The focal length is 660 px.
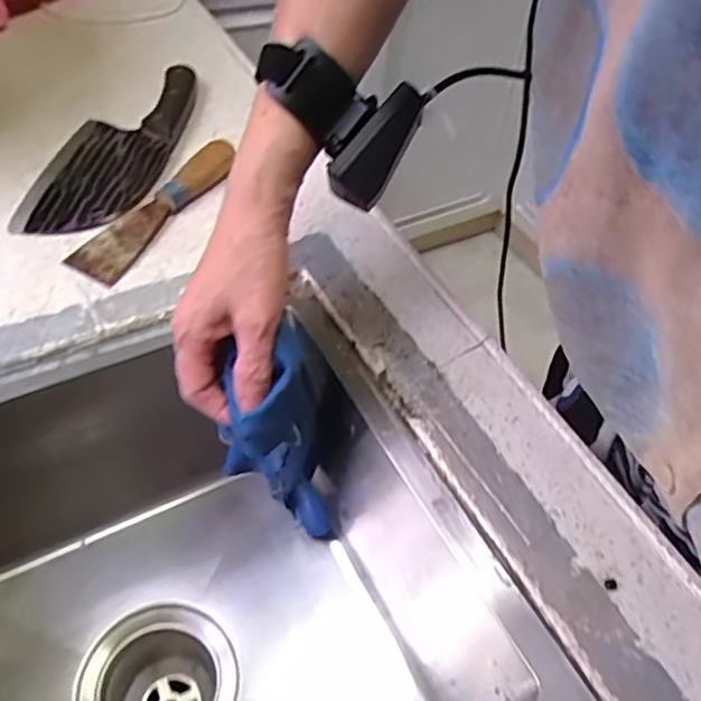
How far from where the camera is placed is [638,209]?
250 millimetres

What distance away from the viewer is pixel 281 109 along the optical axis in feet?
1.145

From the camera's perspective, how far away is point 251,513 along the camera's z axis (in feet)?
1.964

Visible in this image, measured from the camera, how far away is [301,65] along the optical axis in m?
0.346

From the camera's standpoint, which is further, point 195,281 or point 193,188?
point 193,188

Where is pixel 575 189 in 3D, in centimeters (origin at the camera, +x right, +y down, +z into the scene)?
(8.9, -6.4, 26.3)

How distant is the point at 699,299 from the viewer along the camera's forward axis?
0.824 ft

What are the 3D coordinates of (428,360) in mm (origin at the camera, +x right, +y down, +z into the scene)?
(53, 6, 450)

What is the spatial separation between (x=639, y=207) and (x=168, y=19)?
0.735 meters

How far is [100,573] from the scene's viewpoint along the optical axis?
56.9 cm

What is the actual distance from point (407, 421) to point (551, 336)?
1.282 m

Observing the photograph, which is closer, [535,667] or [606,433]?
[535,667]

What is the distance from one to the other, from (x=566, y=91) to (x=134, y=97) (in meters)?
0.571

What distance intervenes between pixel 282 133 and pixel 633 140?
183 millimetres

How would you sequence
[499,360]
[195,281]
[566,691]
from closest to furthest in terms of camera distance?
[566,691]
[195,281]
[499,360]

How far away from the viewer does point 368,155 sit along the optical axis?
372 mm

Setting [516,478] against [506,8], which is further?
[506,8]

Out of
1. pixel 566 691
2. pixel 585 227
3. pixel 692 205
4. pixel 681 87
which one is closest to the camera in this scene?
pixel 681 87

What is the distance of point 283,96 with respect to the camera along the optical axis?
0.348 m

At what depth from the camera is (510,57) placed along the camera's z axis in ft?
4.327

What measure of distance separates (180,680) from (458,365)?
0.349 m

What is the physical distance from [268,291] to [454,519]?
16.5cm

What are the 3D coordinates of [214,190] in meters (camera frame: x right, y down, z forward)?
(-0.116, -0.136, 0.562)
